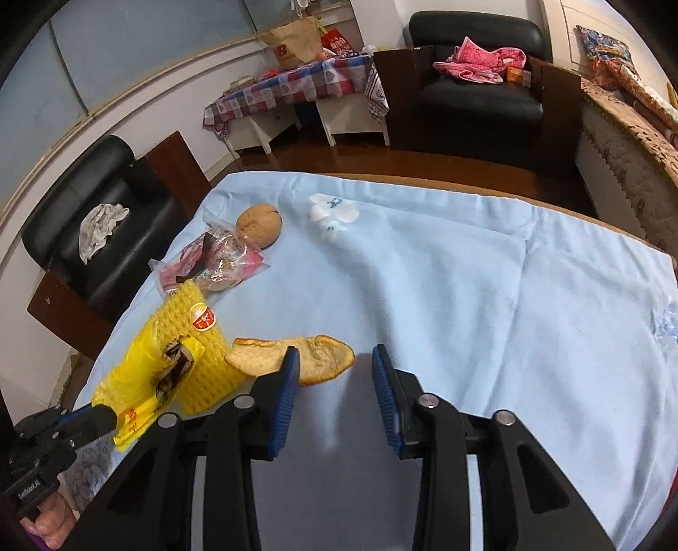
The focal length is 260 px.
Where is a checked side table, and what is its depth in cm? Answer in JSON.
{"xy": [296, 84], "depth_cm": 106.7}
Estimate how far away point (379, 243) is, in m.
0.173
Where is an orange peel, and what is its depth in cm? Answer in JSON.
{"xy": [321, 360], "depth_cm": 12.7}
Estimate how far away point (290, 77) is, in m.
1.040
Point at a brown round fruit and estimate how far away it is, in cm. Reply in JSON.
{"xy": [259, 219], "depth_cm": 19.1}
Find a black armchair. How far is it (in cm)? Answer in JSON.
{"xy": [479, 93], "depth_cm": 73.2}
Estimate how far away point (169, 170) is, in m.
0.787
